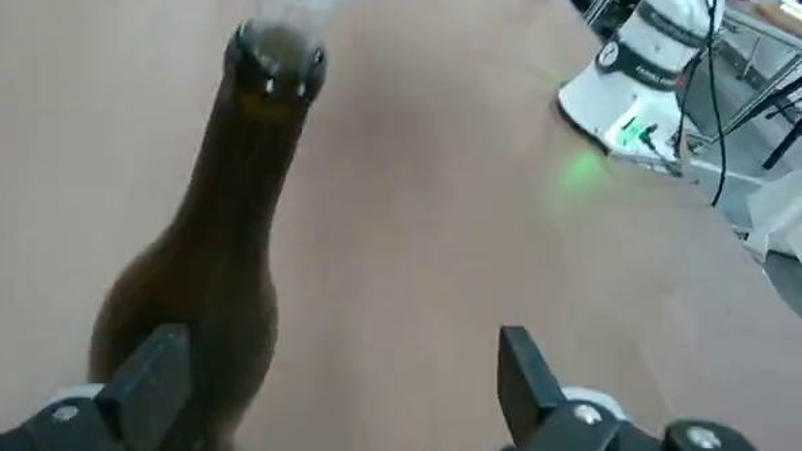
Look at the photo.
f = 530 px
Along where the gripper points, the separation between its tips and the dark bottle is 4.6 cm.
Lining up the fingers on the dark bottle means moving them 5.9 cm to the left and 0.1 cm up.
